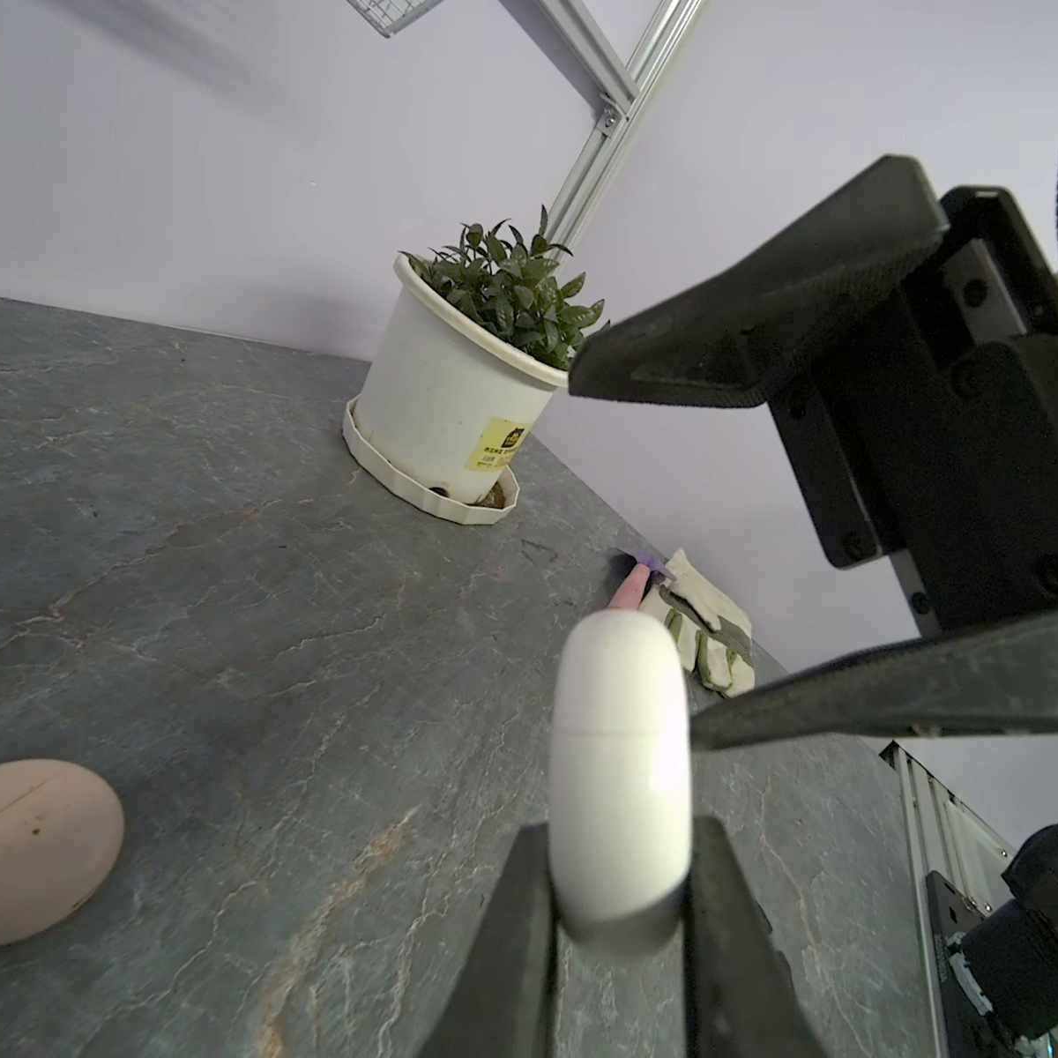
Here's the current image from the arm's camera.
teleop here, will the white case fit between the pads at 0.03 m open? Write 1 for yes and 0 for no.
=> 1
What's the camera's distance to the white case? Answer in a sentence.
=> The camera is separated from the white case by 0.081 m.
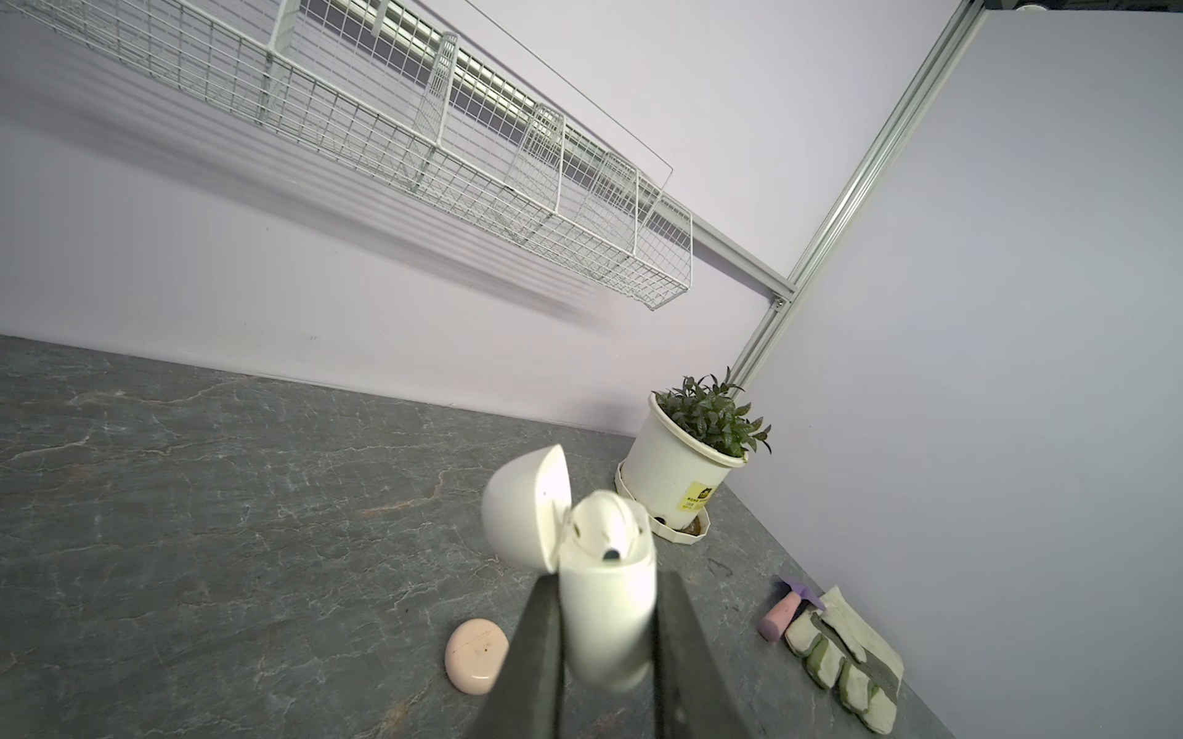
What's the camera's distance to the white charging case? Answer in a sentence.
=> The camera is separated from the white charging case by 0.078 m.
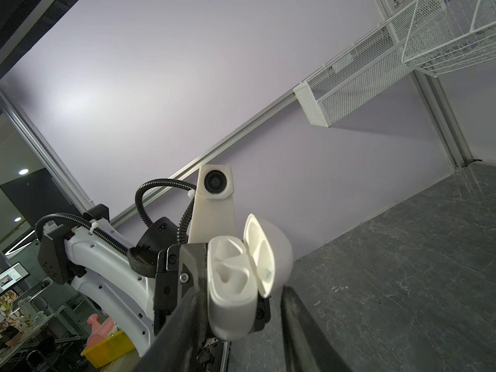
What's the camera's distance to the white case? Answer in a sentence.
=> The camera is separated from the white case by 0.086 m.
